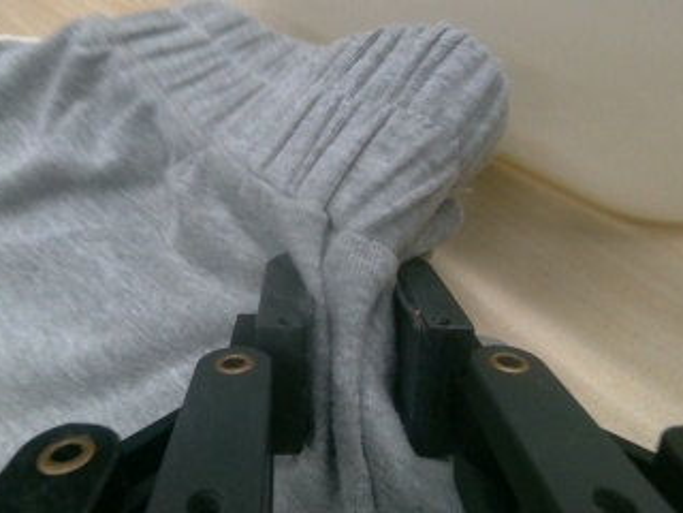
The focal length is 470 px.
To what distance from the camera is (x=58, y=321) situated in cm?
12.3

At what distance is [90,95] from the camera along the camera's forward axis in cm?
16.7

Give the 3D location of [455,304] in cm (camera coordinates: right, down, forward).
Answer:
(1.9, 0.8, 8.2)

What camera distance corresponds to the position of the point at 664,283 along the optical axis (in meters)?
0.128

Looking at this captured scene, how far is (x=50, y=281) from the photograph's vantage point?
5.29 inches

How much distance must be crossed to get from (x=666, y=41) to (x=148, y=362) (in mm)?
177

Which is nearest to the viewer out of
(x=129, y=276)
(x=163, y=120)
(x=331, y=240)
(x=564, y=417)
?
(x=564, y=417)

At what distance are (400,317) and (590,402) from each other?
58 mm

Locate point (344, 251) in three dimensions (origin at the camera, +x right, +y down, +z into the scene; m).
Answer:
(0.000, -0.001, 0.089)

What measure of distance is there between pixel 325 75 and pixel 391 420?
0.282 ft

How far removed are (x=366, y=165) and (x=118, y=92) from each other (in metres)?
0.121

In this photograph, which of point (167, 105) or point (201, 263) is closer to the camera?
point (201, 263)

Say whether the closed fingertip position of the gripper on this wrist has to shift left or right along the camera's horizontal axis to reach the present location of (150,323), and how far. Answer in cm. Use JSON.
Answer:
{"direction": "left", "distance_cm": 4.8}

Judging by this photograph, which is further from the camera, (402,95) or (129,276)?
(129,276)

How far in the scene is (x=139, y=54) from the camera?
0.560ft

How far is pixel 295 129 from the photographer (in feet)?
0.369

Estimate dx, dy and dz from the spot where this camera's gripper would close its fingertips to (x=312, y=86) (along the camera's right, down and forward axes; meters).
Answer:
(-0.006, -0.051, 0.008)

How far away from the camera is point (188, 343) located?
0.374 ft

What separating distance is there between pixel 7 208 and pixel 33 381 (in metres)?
0.075

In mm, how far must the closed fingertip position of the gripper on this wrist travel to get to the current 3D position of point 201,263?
43

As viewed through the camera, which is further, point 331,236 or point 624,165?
point 624,165

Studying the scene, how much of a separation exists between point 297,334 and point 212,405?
0.77 inches

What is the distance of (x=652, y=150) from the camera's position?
141 millimetres

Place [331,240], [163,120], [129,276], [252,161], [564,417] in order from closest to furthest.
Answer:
[564,417]
[331,240]
[252,161]
[129,276]
[163,120]

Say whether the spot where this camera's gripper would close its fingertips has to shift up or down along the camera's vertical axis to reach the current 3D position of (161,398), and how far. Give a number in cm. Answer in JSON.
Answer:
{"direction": "down", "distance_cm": 2.6}

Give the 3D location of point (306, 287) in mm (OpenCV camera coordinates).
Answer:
(-7, 6, 88)

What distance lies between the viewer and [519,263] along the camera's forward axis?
0.136 m
